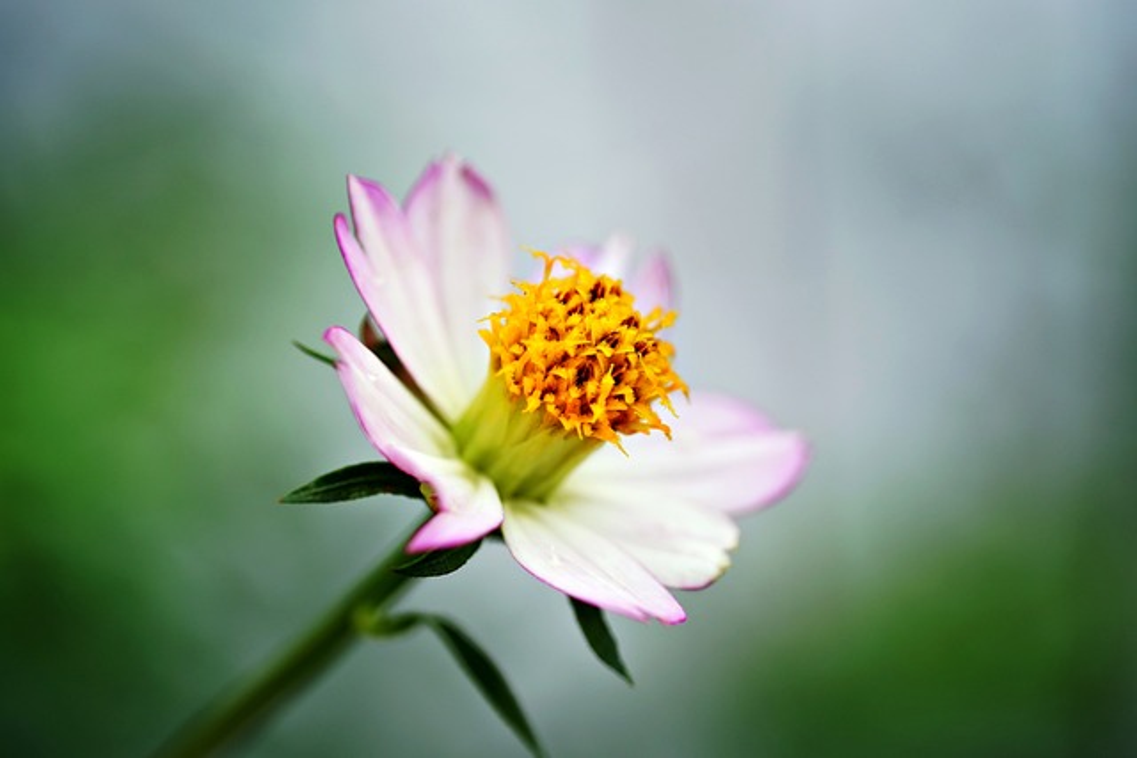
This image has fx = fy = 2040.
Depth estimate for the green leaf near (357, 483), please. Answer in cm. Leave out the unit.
13
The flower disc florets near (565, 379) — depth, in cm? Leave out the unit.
15
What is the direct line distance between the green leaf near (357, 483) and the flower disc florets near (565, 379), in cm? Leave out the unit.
2
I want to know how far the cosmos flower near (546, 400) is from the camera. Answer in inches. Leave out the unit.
6
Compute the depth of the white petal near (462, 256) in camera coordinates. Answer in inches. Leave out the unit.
6
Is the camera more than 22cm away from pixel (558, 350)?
no
